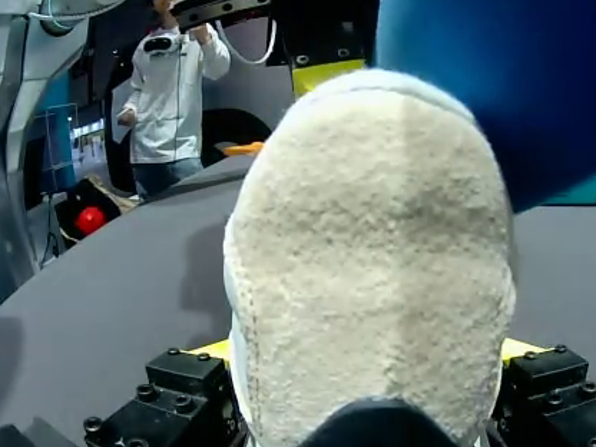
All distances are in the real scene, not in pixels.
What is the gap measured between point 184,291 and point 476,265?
21.7 cm

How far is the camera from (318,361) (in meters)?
0.048

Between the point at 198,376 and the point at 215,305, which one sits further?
the point at 215,305

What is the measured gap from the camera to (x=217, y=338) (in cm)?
16.8

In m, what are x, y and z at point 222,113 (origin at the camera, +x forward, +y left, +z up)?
(2.610, 0.723, 0.986)

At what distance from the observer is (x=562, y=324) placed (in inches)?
4.94

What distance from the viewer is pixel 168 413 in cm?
5.9

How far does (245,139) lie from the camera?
2671 mm

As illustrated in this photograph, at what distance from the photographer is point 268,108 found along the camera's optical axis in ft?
8.291

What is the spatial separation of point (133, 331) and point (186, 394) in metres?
0.139

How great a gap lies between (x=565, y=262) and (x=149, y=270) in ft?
1.227

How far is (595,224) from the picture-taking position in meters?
0.241

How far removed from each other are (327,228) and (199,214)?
1.210ft

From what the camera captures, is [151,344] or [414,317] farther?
[151,344]

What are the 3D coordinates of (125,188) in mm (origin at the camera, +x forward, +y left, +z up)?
(2841, 1858, 364)

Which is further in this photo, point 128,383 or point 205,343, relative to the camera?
point 205,343

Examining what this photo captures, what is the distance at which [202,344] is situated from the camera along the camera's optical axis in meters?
0.164
